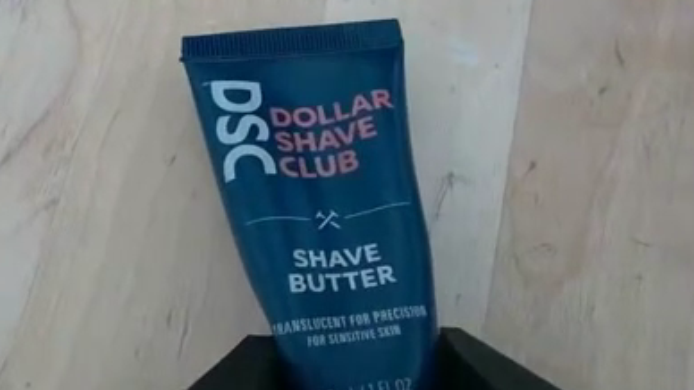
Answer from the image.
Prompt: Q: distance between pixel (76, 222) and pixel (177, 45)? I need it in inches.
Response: roughly 1.8 inches

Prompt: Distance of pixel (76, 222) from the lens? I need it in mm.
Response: roughly 117 millimeters

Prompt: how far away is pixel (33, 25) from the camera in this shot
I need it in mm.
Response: roughly 130 millimeters

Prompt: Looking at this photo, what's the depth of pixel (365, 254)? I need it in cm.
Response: roughly 8.9 centimeters

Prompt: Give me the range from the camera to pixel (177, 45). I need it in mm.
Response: roughly 130 millimeters

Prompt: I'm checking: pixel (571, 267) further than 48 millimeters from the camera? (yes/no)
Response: yes

